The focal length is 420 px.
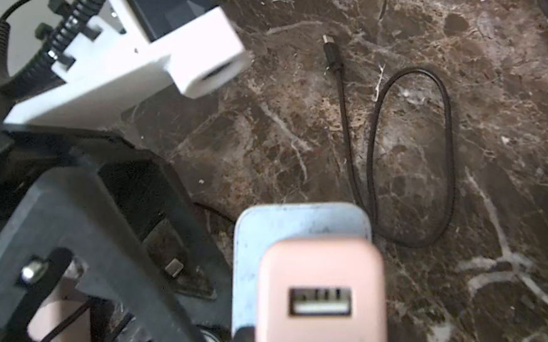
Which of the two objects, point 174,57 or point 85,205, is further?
point 174,57

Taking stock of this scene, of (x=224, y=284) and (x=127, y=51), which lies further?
(x=224, y=284)

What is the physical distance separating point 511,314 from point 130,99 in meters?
0.191

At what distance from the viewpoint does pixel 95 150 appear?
0.184 meters

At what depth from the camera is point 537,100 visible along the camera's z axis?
0.217 m

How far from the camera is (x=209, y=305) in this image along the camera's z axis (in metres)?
0.218

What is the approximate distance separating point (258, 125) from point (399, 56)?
99 mm

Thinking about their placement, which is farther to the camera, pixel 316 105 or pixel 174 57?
pixel 316 105

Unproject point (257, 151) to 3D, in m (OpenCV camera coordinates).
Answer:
(-0.009, -0.013, 0.263)

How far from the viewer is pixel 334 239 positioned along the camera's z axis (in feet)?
0.287

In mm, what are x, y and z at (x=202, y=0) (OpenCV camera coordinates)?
(-28, -64, 165)

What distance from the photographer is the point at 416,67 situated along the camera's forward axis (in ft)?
0.806

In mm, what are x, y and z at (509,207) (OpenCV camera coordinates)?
(120, 17, 205)

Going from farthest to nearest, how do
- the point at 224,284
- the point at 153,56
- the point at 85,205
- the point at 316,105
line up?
1. the point at 316,105
2. the point at 224,284
3. the point at 153,56
4. the point at 85,205

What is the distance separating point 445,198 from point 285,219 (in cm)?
12.2

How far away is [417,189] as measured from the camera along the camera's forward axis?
223 millimetres

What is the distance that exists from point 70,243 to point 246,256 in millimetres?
52

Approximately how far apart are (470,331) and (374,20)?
0.180 m

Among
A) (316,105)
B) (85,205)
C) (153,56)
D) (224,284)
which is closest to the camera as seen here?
(85,205)

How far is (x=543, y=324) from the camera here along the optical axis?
0.608 feet

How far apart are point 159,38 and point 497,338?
18.9cm

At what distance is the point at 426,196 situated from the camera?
0.723 feet

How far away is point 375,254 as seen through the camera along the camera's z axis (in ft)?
0.277
